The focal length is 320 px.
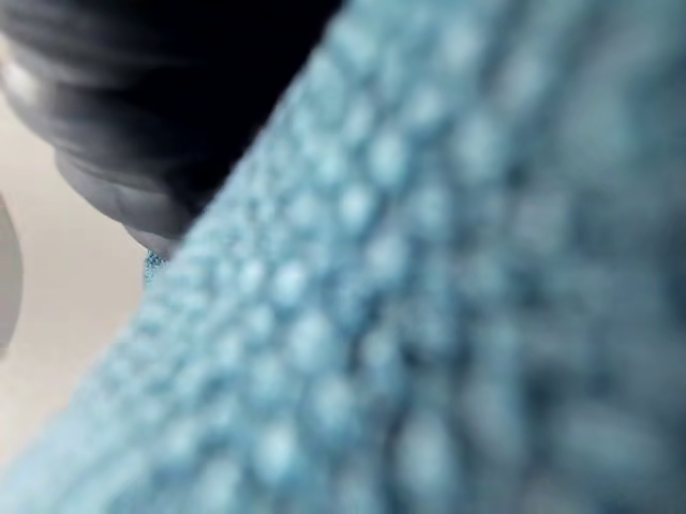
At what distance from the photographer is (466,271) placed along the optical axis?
0.02 metres

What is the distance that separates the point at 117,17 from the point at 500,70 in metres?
0.04

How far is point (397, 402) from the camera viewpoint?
0.02 meters

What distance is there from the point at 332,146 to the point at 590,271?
19 millimetres

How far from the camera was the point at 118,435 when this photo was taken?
3.9cm

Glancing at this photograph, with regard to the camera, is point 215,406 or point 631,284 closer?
point 631,284

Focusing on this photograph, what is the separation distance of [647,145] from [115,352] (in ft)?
0.25

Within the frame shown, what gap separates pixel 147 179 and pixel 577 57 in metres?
0.07

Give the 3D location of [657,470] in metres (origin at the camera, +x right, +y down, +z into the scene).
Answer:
(0.018, 0.011, 0.018)

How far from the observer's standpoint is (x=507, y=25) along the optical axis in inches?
0.78

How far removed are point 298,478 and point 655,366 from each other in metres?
0.04

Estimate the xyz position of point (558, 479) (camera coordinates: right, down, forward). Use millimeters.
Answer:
(11, 11, 16)

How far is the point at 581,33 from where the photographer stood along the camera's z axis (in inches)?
0.70

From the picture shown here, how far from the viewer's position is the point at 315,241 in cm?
2.6

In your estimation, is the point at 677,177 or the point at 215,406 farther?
the point at 215,406

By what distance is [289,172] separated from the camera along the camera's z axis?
30 mm

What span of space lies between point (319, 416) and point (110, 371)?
36 millimetres

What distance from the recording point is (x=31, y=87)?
4.3cm

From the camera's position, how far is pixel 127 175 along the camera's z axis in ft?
0.22

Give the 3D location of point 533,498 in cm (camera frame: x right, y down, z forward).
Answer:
(1.1, 1.2, 1.7)
